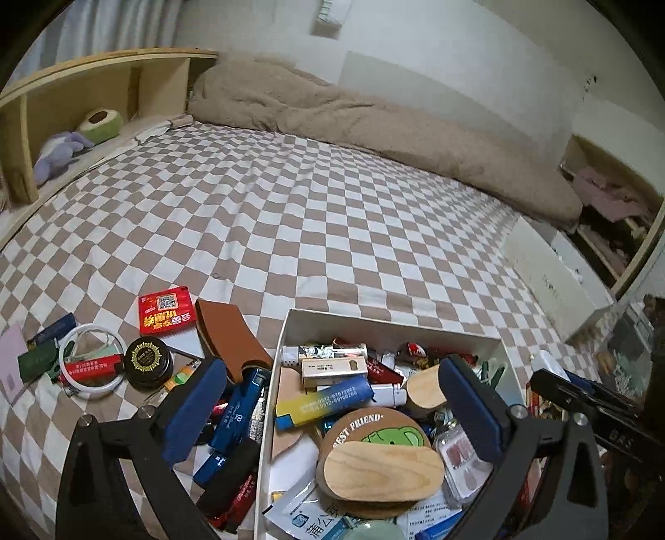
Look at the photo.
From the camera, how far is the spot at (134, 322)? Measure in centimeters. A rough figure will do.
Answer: 21 centimeters.
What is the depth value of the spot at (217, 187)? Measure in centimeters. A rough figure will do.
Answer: 44 centimeters.
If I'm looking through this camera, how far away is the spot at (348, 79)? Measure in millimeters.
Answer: 874 millimeters.
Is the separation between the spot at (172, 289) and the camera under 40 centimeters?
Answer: Yes.
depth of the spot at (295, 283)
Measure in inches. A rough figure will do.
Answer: 13 inches.
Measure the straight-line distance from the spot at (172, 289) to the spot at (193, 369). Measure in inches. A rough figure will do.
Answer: 4 inches.
